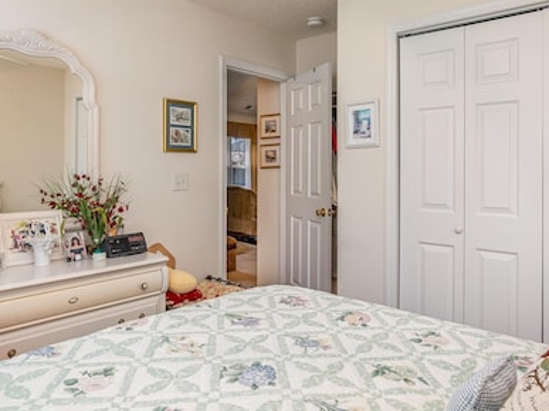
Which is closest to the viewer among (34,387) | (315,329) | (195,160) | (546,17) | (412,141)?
(34,387)

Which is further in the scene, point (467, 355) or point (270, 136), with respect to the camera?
point (270, 136)

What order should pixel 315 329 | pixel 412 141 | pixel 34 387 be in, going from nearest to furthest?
pixel 34 387
pixel 315 329
pixel 412 141

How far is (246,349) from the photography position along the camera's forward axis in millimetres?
1315

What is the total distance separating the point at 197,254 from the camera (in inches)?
129

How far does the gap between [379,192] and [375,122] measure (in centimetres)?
47

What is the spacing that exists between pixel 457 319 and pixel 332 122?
1692 millimetres

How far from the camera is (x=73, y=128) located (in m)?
2.57

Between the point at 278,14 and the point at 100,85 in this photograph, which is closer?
the point at 100,85

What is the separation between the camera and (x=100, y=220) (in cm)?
256

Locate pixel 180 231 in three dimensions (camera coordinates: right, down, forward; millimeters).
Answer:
(-688, 187, 3153)

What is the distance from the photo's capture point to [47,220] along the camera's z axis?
8.00 ft

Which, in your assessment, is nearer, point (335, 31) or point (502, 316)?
point (502, 316)

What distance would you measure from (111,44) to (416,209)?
224cm

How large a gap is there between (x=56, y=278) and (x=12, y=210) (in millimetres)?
569

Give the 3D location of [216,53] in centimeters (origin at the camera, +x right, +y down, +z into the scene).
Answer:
(-46, -123, 329)

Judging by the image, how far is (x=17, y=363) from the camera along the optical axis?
1.24 m

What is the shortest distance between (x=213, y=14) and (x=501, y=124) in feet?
7.48

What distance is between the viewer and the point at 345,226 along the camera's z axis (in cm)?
295

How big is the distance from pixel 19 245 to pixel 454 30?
109 inches

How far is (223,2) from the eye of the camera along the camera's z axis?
306cm

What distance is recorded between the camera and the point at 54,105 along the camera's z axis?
2.50 m

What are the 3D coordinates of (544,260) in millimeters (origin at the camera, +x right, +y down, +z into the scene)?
(1449, 290, 2176)
